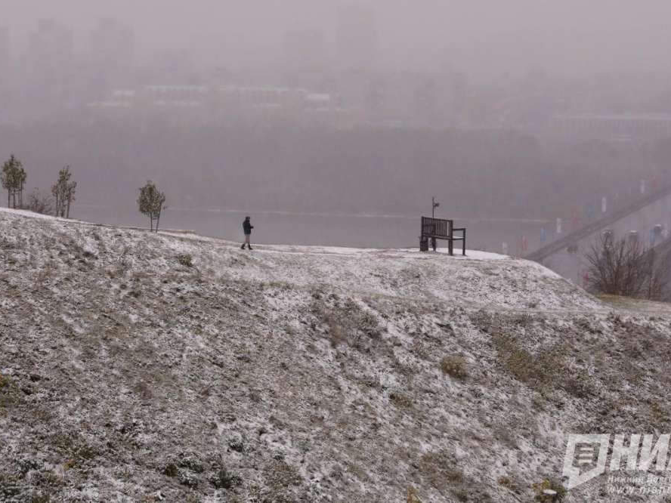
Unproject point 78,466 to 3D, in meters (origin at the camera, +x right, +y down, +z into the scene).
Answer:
(-6.20, 5.20, 18.20)

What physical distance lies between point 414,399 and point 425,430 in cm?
193

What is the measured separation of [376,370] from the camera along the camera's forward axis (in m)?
28.2

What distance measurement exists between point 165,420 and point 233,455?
216 centimetres

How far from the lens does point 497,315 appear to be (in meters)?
35.5

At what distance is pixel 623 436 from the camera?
28360 mm

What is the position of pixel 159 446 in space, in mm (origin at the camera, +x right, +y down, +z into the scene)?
(-4605, 5121, 19770)

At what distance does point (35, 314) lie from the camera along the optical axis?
24236 mm

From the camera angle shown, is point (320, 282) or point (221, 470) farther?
point (320, 282)

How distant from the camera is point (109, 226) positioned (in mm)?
38136

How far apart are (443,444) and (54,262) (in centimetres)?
1727

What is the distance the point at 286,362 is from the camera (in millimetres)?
26573

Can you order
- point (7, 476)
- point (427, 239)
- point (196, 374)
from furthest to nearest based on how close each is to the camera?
point (427, 239) > point (196, 374) > point (7, 476)

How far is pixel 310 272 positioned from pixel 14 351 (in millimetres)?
19650

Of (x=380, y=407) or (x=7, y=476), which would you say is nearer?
(x=7, y=476)

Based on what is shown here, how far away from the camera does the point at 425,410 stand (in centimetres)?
2643

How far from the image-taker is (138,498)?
17847 mm

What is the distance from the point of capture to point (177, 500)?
18280 mm

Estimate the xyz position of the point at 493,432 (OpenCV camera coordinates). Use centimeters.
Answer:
(553, 632, 2650)

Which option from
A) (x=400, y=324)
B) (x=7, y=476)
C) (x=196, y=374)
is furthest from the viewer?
(x=400, y=324)

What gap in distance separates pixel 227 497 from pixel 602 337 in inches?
853

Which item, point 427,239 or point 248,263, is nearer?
point 248,263

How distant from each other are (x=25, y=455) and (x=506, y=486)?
14.3 m
